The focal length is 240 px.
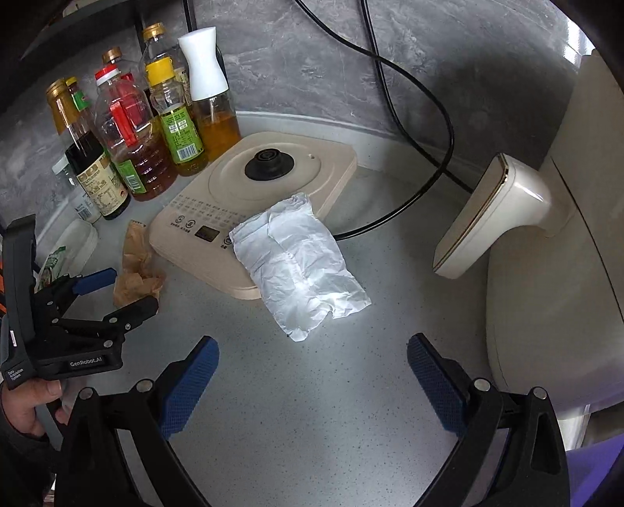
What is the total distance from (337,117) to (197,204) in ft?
0.661

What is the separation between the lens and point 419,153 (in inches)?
9.36

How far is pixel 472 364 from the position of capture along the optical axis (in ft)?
0.504

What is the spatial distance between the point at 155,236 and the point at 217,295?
9.4cm

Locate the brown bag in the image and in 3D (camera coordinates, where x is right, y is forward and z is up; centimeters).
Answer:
[137,273], at (-16.4, 18.1, -0.6)

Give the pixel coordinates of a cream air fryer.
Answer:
(554, 242)

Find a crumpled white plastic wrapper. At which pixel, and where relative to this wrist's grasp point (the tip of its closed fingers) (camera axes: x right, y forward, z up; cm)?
(300, 265), offset (-0.9, 4.8, 3.7)

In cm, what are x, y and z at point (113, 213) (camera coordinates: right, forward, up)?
(-30.3, 26.6, 8.1)

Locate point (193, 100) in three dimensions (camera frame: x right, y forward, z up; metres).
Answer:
(-0.156, 0.229, 0.219)

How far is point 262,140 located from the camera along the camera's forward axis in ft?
0.948

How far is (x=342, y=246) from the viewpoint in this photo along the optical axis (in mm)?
222

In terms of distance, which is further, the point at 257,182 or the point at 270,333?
the point at 257,182

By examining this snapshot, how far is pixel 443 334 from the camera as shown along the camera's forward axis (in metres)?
0.171

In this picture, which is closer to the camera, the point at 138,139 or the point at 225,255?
the point at 225,255

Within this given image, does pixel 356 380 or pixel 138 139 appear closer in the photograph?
pixel 356 380

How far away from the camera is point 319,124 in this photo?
0.897 feet

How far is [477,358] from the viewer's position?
0.511ft

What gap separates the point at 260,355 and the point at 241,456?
83 millimetres

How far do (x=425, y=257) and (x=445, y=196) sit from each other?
104mm

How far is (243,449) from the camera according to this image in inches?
5.15
